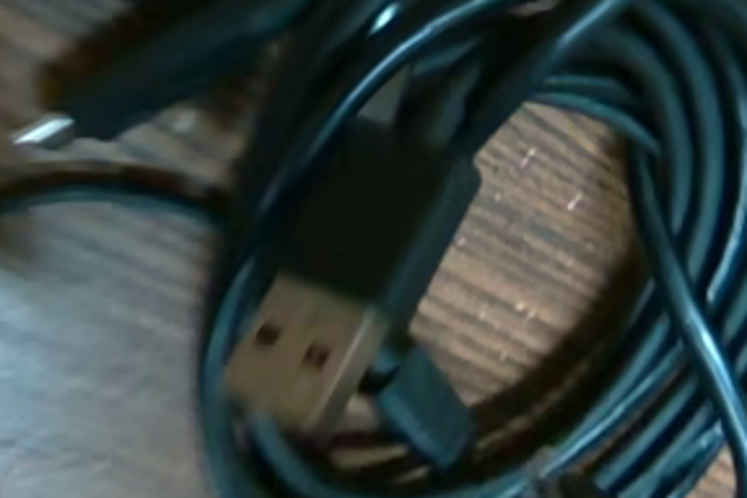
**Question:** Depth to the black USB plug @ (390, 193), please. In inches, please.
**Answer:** 4.1 in.

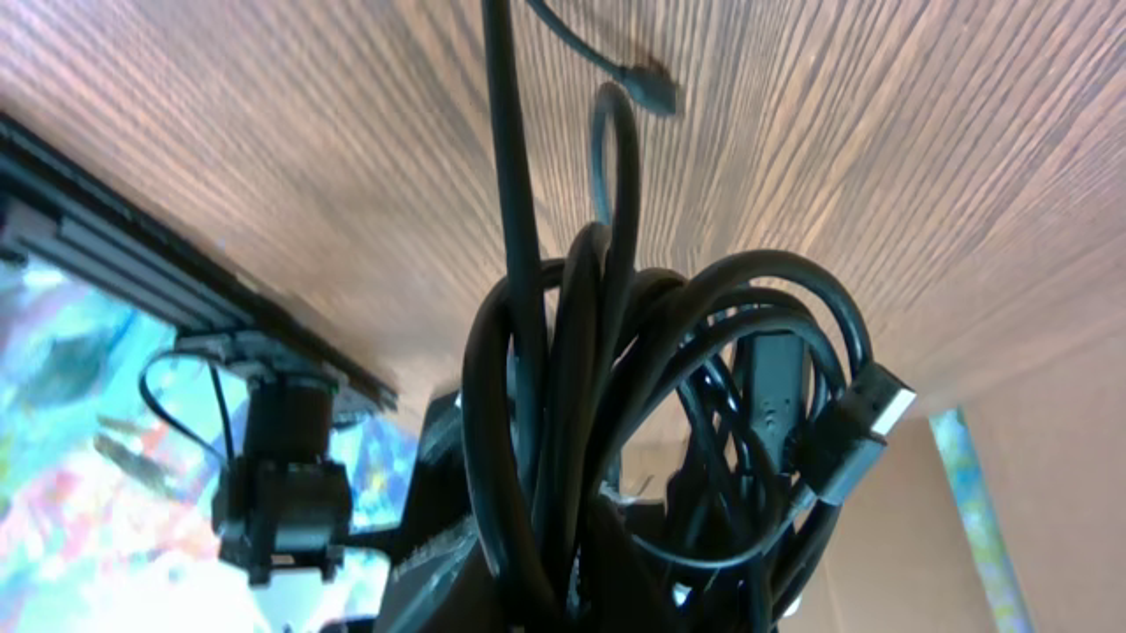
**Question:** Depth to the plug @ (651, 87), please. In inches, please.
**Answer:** 9.1 in.

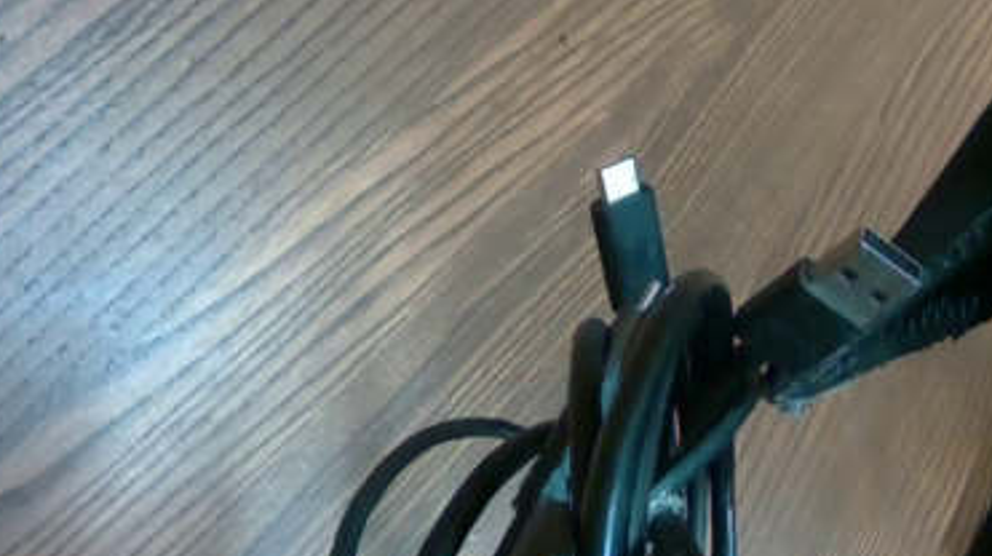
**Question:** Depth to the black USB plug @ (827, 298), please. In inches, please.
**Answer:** 5.8 in.

